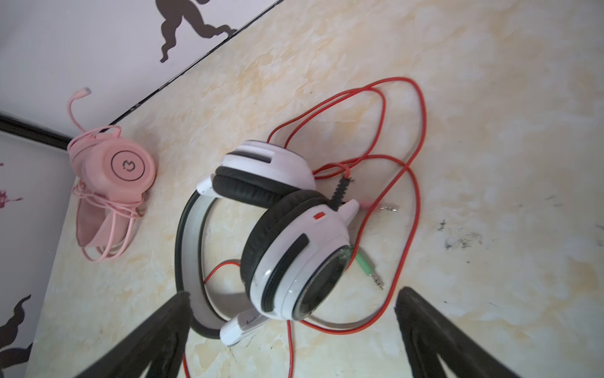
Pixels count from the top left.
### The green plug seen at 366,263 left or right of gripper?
right

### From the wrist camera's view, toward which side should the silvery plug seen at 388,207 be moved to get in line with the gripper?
left

